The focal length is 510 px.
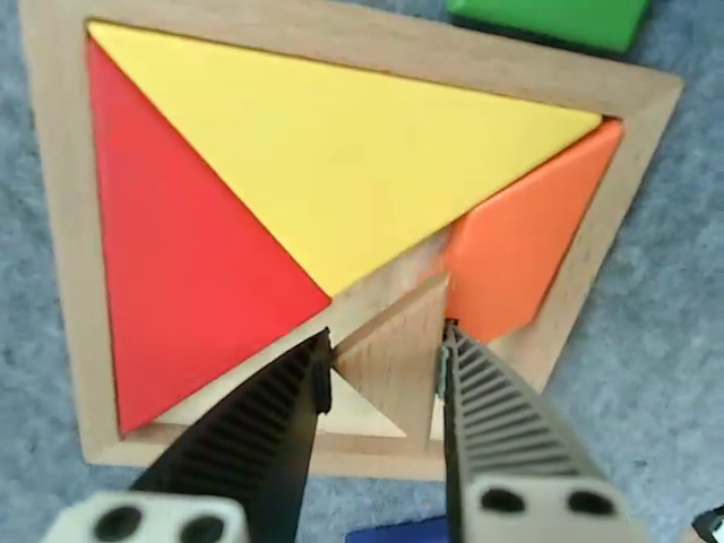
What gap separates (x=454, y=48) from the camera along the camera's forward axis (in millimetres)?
94

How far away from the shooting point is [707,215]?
0.412 feet

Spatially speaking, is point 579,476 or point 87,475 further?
point 87,475

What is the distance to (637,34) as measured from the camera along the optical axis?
0.103 m

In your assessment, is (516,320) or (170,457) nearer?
(170,457)

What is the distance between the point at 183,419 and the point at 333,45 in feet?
0.346

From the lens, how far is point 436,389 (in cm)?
12.0

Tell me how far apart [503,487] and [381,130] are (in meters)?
0.066

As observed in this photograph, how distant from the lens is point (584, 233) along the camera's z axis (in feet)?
0.381

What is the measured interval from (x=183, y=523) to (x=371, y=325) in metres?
0.058

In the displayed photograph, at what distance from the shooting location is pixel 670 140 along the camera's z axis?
0.115 metres

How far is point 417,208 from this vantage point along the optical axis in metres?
0.107

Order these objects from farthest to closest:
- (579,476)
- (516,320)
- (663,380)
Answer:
(663,380), (516,320), (579,476)

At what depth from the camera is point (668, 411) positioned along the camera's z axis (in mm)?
160

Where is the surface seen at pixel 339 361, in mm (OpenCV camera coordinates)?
(-5, 21, 118)

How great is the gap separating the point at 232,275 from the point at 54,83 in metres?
0.048

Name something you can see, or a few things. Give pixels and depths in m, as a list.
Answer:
- tray [60,248]: 0.106 m
- plain wooden triangle [390,364]: 0.117 m
- yellow triangle [341,170]: 0.102 m
- red triangle [194,250]: 0.108 m

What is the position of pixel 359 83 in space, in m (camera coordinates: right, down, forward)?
(-0.001, -0.035, 0.094)
